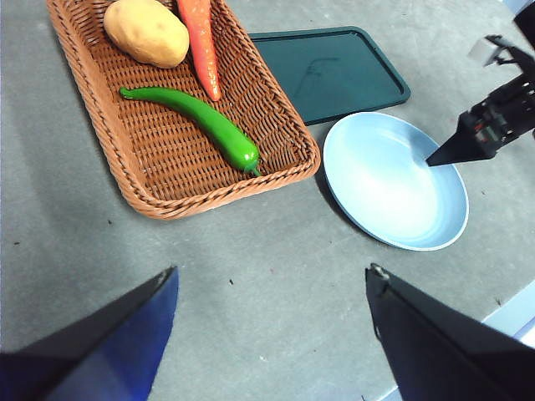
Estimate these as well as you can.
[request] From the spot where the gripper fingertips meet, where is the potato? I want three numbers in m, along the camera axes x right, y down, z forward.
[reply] (-0.129, -0.201, 0.264)
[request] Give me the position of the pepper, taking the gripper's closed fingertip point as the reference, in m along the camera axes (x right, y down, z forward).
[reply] (-0.053, -0.100, 0.258)
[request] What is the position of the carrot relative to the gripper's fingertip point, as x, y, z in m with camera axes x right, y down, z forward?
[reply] (-0.081, -0.206, 0.300)
